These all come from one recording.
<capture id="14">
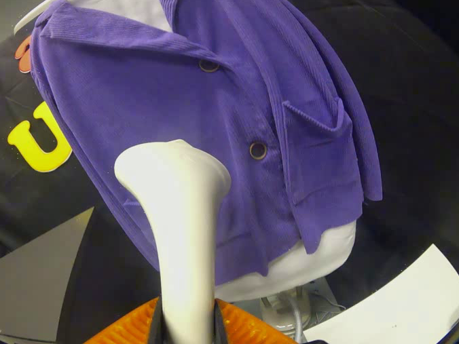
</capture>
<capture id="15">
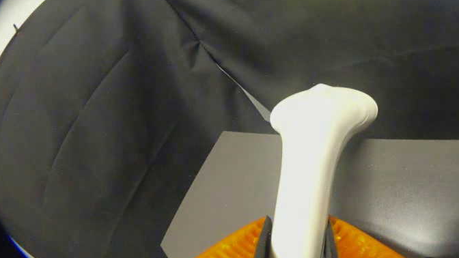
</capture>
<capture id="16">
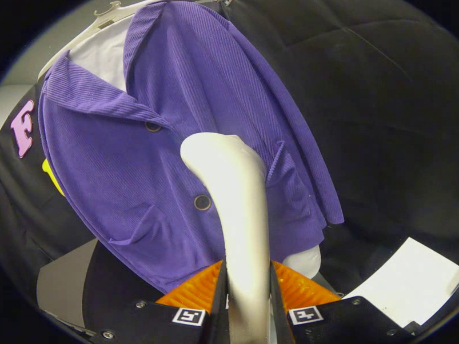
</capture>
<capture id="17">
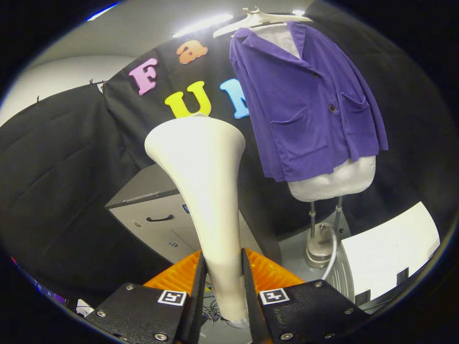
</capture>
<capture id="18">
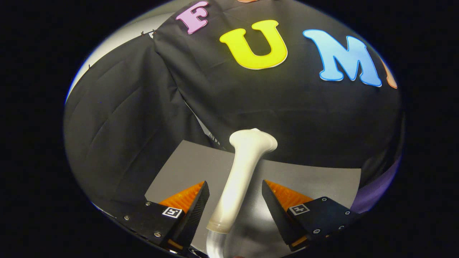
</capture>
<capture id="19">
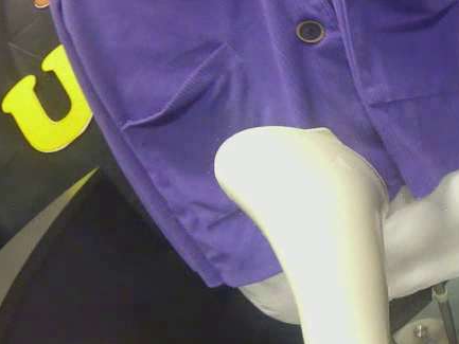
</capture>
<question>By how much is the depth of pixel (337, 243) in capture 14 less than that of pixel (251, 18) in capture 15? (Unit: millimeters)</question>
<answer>288 mm</answer>
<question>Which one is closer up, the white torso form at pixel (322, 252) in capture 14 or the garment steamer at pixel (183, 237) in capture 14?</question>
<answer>the garment steamer</answer>
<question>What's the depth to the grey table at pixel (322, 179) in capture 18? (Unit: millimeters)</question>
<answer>roughly 148 mm</answer>
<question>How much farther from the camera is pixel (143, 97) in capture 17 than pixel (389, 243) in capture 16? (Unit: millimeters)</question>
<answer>458 mm</answer>
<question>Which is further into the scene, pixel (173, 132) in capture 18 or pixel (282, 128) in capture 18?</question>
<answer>pixel (173, 132) in capture 18</answer>
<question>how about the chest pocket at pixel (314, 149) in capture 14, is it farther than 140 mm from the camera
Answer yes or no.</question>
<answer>yes</answer>
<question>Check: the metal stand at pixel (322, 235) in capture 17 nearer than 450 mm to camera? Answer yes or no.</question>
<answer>no</answer>
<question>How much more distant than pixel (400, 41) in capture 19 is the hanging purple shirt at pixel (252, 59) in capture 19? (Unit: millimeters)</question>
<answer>roughly 48 mm</answer>
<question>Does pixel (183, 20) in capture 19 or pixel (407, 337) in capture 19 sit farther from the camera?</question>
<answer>pixel (407, 337) in capture 19</answer>
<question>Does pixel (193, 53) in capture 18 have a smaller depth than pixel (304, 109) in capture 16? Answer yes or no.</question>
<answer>yes</answer>
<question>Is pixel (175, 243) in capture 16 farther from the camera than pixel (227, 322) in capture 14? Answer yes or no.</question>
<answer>yes</answer>
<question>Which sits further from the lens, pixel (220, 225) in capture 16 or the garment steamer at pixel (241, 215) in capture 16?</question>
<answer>pixel (220, 225) in capture 16</answer>
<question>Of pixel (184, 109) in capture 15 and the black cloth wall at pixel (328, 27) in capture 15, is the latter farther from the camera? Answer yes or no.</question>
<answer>no</answer>
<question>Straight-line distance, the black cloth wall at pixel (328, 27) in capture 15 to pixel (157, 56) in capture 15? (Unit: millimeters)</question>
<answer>roughly 604 mm</answer>
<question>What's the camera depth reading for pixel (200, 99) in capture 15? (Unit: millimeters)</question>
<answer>roughly 873 mm</answer>
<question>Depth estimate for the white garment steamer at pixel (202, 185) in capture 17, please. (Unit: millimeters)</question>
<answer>roughly 128 mm</answer>
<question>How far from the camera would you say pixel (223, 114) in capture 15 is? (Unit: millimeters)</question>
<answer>roughly 907 mm</answer>
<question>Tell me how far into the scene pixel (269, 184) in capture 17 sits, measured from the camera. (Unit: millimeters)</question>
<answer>roughly 1078 mm</answer>
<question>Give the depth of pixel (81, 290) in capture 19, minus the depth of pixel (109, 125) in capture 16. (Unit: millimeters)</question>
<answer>120 mm</answer>
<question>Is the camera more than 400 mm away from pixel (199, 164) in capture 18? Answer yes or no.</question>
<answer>no</answer>
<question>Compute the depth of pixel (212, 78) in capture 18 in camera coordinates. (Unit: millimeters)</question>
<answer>roughly 579 mm</answer>
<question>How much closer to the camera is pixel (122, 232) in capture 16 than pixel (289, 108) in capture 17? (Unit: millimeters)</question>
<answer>165 mm</answer>
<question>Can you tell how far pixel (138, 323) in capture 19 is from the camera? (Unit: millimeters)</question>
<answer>roughly 369 mm</answer>
